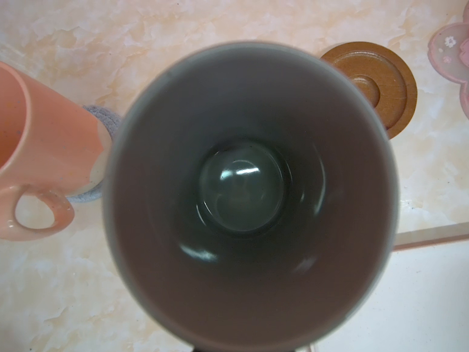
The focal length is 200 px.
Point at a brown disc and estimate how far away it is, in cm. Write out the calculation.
Location: (369, 63)
Edges: (348, 43), (411, 117)
Apparent span = √((411 - 348)² + (117 - 43)²) = 97 px
True span ≈ 9.8 cm
Distance = focal length · true span / apparent span = 200 · 9.8 / 97 = 20.2 cm
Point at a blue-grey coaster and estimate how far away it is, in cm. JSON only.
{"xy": [106, 114], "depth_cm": 23.8}
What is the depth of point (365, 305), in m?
0.19
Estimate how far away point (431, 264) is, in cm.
18.8
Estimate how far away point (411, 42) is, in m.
0.22
